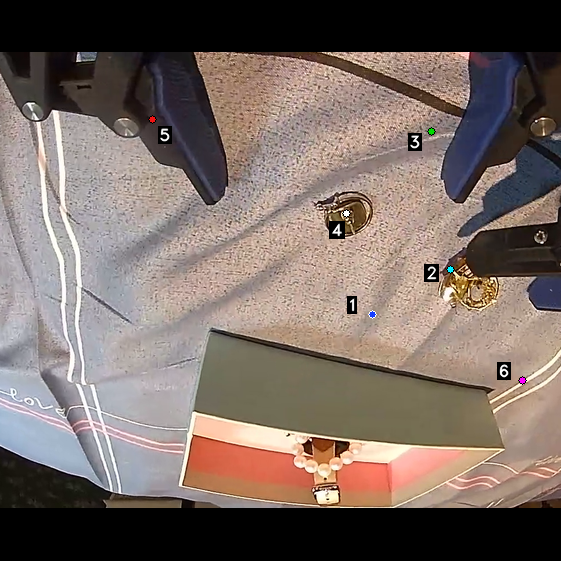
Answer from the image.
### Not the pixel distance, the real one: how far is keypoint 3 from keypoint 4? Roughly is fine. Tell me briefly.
4 centimeters or so.

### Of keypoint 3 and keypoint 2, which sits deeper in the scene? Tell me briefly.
Keypoint 2.

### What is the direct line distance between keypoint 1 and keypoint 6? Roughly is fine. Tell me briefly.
Estimated: 14 centimeters.

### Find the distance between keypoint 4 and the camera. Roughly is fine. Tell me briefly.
13 centimeters or so.

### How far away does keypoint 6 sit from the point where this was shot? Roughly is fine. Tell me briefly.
It's 20 centimeters away.

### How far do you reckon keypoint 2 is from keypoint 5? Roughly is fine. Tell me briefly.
approx 13 centimeters

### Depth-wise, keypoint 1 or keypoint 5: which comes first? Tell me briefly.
I'd say keypoint 5.

